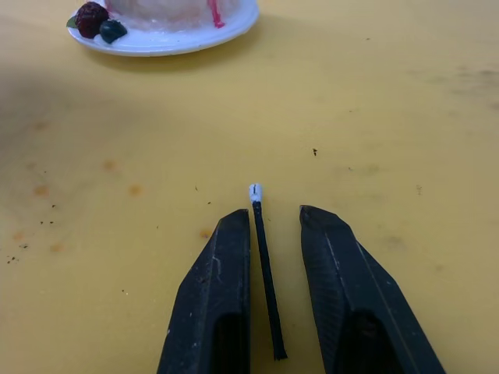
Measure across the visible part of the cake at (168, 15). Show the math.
Real size ≈ 6.9 cm
Opposite edges: (113, 15), (230, 15)
Size in pixels = 230 − 113 = 117 px
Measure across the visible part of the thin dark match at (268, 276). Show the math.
Real size ≈ 5.8 cm
Opposite edges: (254, 185), (281, 359)
Size in pixels = √((281 − 254)² + (359 − 185)²) = 176 px
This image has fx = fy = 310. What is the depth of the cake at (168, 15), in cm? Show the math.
Depth = focal length × real size / size in pixels = 310 × 6.9 / 117 = 18.3 cm
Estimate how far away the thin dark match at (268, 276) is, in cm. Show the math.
Depth = focal length × real size / size in pixels = 310 × 5.8 / 176 = 10.2 cm
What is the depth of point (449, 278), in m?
0.092
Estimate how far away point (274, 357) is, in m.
0.077
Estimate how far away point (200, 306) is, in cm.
6.3
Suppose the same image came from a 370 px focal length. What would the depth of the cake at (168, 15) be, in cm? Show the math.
Depth = focal length × real size / size in pixels = 370 × 6.9 / 117 = 21.8 cm
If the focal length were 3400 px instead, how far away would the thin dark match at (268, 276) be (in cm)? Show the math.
Depth = focal length × real size / size in pixels = 3400 × 5.8 / 176 = 112.0 cm
